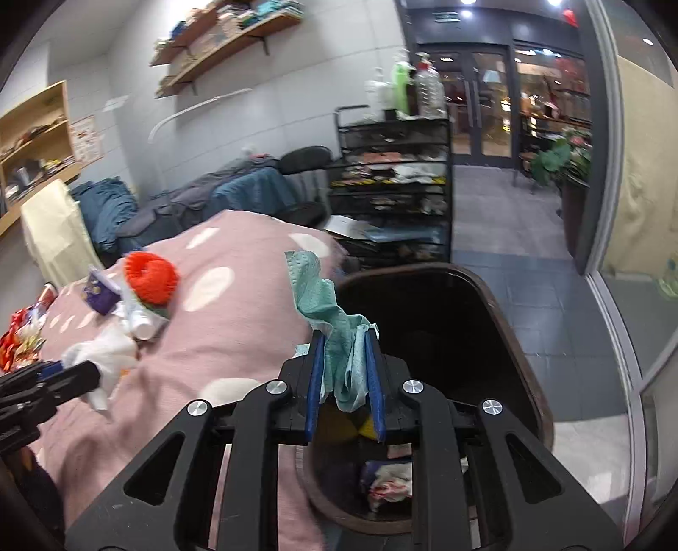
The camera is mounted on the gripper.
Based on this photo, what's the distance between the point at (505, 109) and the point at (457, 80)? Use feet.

2.8 ft

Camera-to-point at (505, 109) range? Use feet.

9.2 ft

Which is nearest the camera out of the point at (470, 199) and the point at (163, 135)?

the point at (163, 135)

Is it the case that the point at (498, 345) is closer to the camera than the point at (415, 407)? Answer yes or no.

no

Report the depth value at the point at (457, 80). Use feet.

9.5 ft

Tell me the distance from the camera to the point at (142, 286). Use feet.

0.9 ft

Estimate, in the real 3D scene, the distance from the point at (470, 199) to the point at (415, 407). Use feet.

9.3 ft

